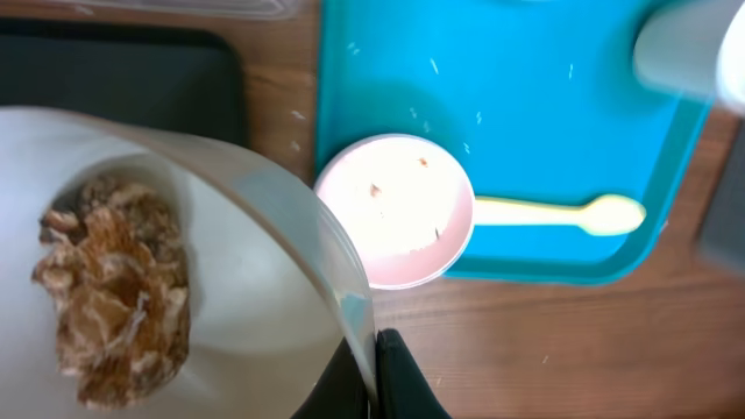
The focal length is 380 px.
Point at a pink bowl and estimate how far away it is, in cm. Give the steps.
Position in the image: (399, 271)
Edge pixels: (365, 139), (443, 272)
Size in pixels = sqrt((443 - 365)^2 + (272 - 139)^2) = 154 px
Real size ≈ 11.8 cm
Distance = focal length * real size / size in pixels = 380 * 11.8 / 154 = 29.1 cm
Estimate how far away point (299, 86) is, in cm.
28.6
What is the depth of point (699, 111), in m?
0.298
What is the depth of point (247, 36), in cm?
27.2
